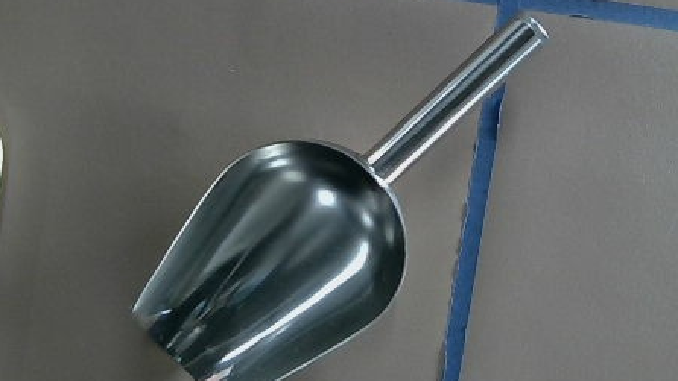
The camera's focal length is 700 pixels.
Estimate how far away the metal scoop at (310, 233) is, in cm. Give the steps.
True size: about 23.4 cm
Edge pixels: (181, 363), (526, 18)
Size in pixels = sqrt((526 - 181)^2 + (363 - 18)^2) = 488 px
Depth = focal length * true size / size in pixels = 700 * 23.4 / 488 = 33.6 cm
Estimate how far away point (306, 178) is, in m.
0.32
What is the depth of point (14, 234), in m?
0.37
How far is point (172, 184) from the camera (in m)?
0.36
